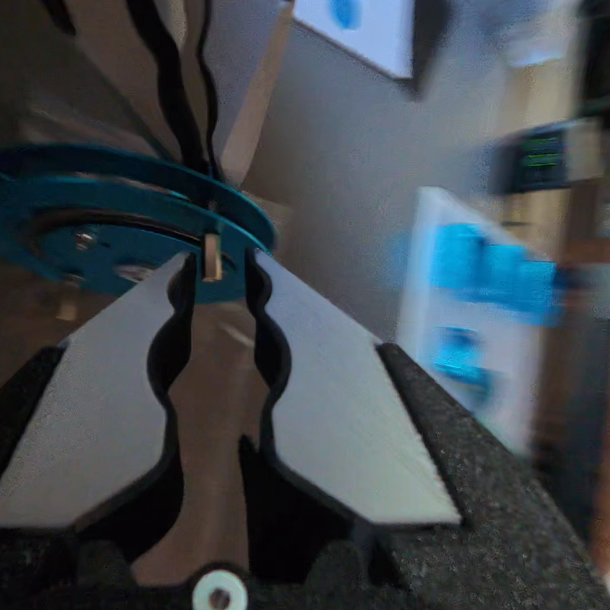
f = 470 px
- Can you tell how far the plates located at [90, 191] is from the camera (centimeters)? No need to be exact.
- Approx. 13cm.
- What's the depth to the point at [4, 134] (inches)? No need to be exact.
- Approx. 8in.
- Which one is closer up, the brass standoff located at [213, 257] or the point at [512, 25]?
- The brass standoff located at [213, 257].
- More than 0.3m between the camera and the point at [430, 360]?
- Yes.
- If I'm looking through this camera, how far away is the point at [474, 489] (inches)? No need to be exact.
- Approx. 3in.
